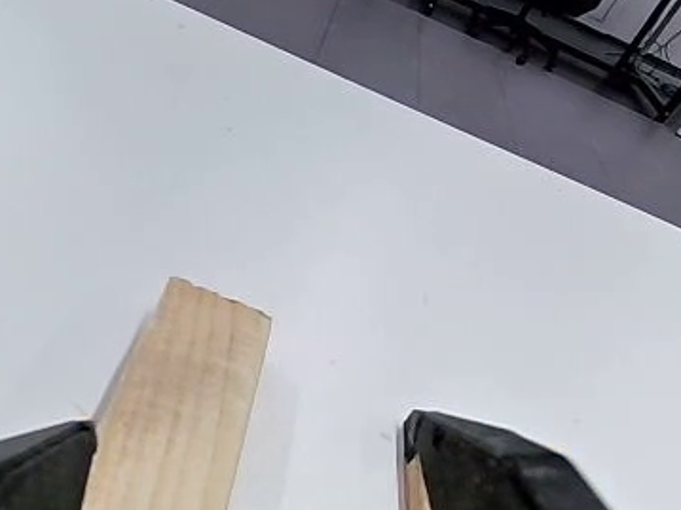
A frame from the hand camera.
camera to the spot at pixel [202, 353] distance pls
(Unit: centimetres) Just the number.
16
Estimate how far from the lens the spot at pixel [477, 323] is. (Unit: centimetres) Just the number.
25
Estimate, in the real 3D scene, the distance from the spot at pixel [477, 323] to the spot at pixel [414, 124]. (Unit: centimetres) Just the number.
16
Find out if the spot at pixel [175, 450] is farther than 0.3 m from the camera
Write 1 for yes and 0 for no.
0
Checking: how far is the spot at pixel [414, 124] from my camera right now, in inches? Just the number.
15
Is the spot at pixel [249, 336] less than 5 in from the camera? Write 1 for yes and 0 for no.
0
